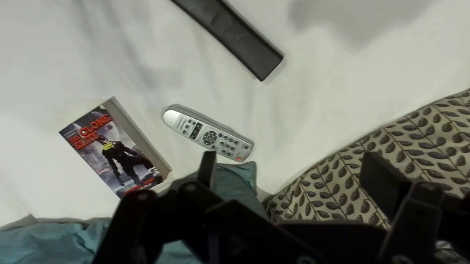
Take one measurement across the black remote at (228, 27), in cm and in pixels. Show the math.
Real size ~ 4.7 cm
Edges: (217, 40), (239, 16)
Size in pixels = sqrt((239 - 217)**2 + (40 - 16)**2) = 33 px
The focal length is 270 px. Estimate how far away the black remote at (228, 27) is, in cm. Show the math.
Depth = focal length * real size / size in pixels = 270 * 4.7 / 33 = 38.5 cm
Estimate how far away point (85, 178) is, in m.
0.53
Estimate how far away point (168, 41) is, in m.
0.42
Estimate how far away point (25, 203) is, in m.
0.56
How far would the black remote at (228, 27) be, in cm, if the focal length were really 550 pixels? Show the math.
Depth = focal length * real size / size in pixels = 550 * 4.7 / 33 = 78.3 cm
